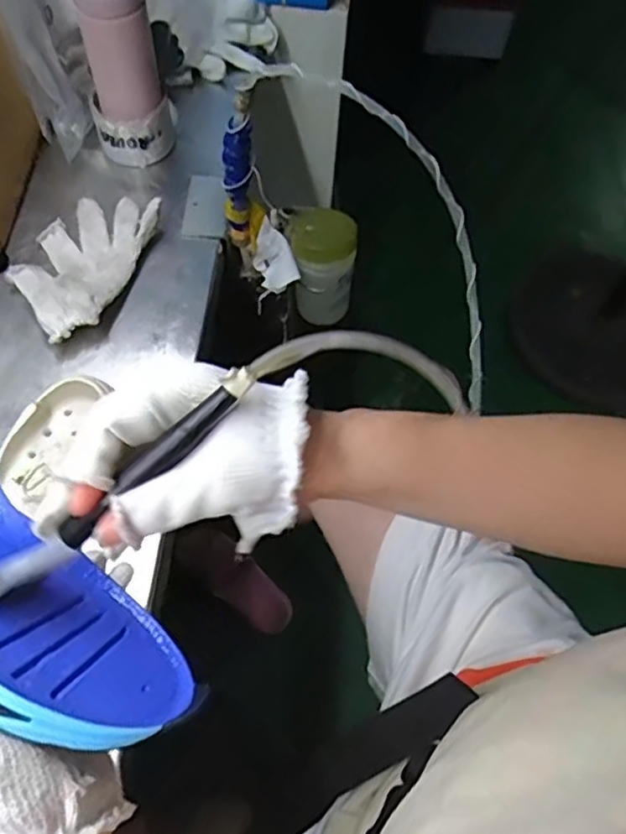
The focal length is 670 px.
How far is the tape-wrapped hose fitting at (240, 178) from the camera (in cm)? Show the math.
Opposite edges: (240, 91), (250, 251)
Real span ≈ 14.9 cm
Span in pixels = √((250 − 240)² + (251 − 91)²) = 160 px
Distance = focal length × real span ÷ span in pixels = 670 × 14.9 ÷ 160 = 62.4 cm
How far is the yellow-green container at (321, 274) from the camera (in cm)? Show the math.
Opposite edges: (321, 208), (321, 326)
Real span ≈ 14.2 cm
Span in pixels = 326 − 208 = 118 px
Distance = focal length × real span ÷ span in pixels = 670 × 14.2 ÷ 118 = 80.6 cm
